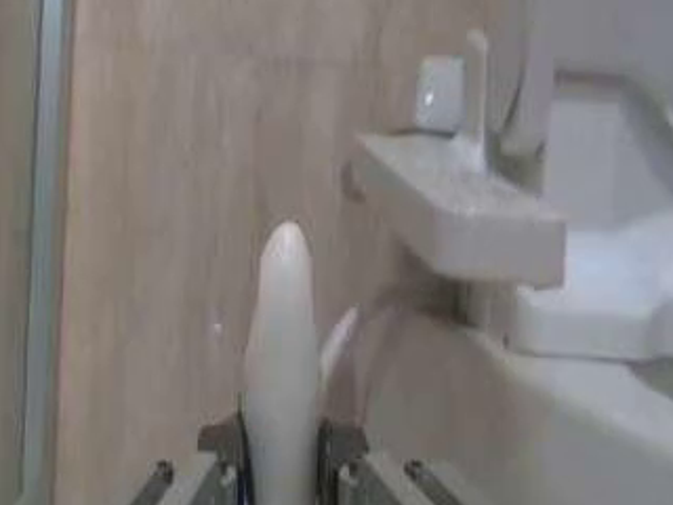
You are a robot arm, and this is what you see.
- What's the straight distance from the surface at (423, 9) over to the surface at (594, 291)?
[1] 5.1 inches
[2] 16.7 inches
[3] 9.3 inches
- [2]
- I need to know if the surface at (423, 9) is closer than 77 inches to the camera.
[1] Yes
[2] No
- [1]
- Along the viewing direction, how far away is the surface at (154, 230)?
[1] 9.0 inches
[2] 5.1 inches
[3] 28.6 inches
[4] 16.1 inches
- [3]
